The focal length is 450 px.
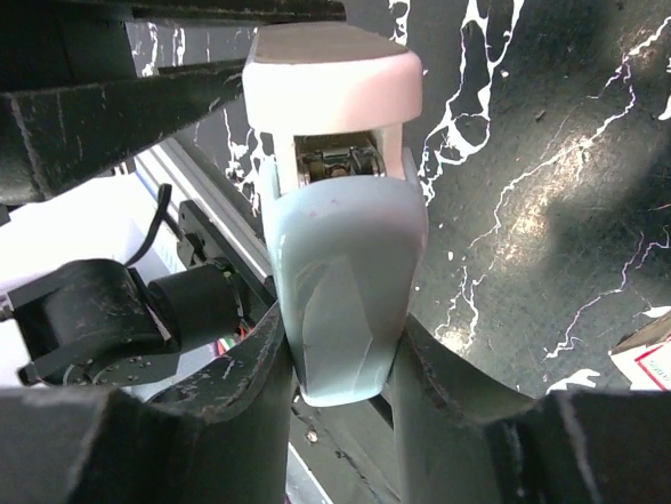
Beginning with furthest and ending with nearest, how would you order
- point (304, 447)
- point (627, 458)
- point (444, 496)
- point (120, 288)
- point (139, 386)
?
point (304, 447)
point (139, 386)
point (120, 288)
point (444, 496)
point (627, 458)

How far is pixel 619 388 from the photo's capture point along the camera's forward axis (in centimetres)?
16.9

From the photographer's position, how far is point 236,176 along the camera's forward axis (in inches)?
13.78

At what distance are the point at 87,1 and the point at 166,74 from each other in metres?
0.024

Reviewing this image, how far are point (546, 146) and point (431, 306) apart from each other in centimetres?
9.8

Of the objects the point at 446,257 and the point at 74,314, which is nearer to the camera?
the point at 446,257

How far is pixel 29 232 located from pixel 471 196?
1.907 feet

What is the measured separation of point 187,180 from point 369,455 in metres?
0.279

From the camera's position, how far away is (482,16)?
0.177 m

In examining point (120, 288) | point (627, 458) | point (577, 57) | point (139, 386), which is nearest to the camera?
point (627, 458)

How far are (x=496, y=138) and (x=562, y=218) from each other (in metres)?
0.042

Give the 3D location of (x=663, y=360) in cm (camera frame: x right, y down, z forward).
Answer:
(11.2, 3.7, 14.7)

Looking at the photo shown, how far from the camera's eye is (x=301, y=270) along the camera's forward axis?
8.3 cm

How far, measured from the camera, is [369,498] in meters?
0.310

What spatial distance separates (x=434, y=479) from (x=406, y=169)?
0.054 metres

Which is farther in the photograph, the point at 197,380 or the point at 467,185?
the point at 467,185

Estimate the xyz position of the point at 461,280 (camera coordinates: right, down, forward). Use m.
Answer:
(0.061, 0.014, 0.215)

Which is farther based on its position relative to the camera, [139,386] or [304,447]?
[304,447]

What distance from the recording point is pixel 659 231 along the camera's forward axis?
14.8cm

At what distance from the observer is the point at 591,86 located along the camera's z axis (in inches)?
6.04

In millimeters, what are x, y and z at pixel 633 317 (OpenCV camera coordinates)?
(111, 24, 160)

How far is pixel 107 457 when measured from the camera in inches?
1.53

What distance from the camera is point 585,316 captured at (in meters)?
0.174
